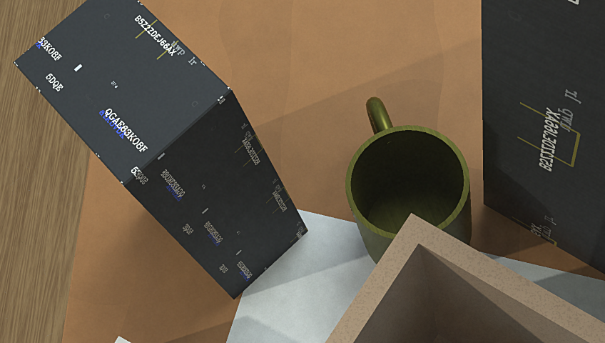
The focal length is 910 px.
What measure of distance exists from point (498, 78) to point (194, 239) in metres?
0.177

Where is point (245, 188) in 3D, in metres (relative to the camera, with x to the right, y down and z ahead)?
(-0.030, 0.009, 0.472)

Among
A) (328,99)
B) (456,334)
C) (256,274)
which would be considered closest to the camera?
(456,334)

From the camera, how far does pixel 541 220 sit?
51.7 centimetres

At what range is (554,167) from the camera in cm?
44.4

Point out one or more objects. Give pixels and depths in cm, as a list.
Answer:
- box (168, 136): 39.6 cm

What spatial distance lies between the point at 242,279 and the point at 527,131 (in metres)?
0.206

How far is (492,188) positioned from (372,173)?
0.070 m

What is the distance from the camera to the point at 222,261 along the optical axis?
0.513 metres

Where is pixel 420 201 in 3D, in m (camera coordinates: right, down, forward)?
(0.073, 0.019, 0.561)

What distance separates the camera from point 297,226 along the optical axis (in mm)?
554

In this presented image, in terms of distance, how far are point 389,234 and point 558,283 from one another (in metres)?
0.120

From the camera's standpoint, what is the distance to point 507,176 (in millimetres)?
493

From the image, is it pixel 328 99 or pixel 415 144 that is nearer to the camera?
pixel 415 144

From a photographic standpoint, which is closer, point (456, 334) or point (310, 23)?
point (456, 334)

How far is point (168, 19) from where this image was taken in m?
0.655

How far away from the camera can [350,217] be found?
1.869 ft

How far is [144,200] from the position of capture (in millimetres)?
411
